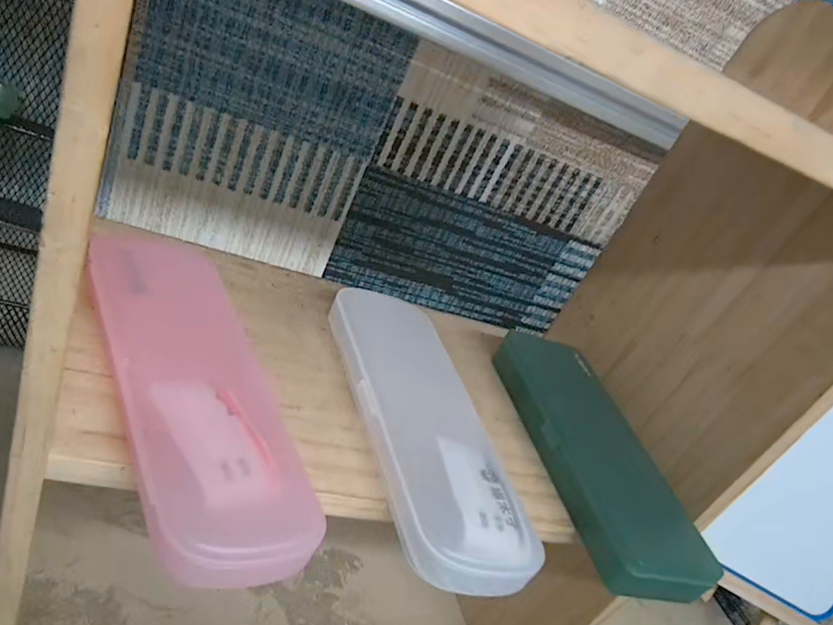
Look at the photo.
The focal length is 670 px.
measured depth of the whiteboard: 644 millimetres
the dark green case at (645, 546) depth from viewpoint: 365 millimetres
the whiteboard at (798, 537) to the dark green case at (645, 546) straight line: 396 millimetres
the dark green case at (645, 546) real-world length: 199 millimetres
